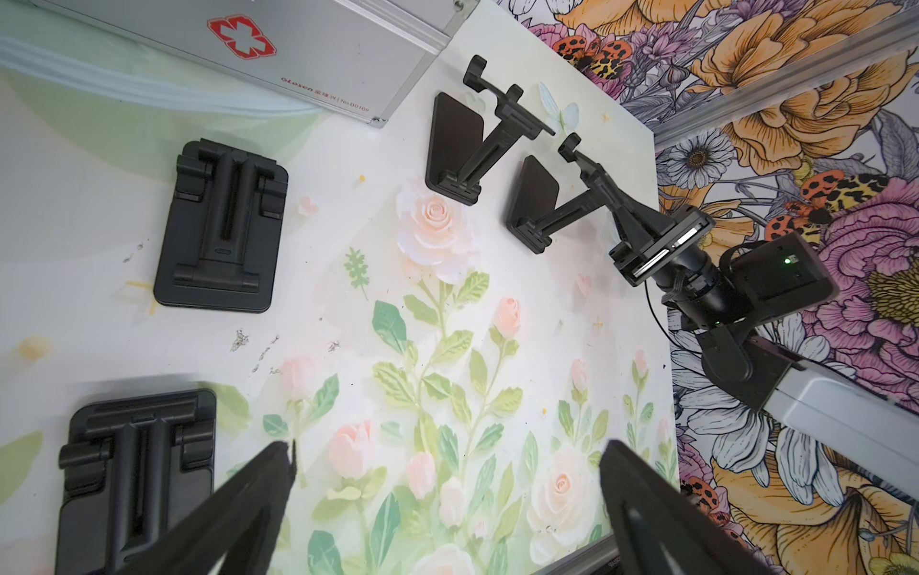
[request] Determine the distance from the silver first-aid case @ (346,54) to the black plastic phone stand @ (218,256).
A: 12.0 in B: 6.6 in
[reply] B: 6.6 in
[request] Sanity check: how long is the black plastic phone stand @ (218,256) really?
A: 4.3 in B: 7.6 in
[reply] A: 4.3 in
[request] What depth would a depth sensor at the camera report for the black plastic phone stand @ (218,256)?
A: 8.7 in B: 26.7 in C: 12.7 in D: 18.4 in
[reply] A: 8.7 in
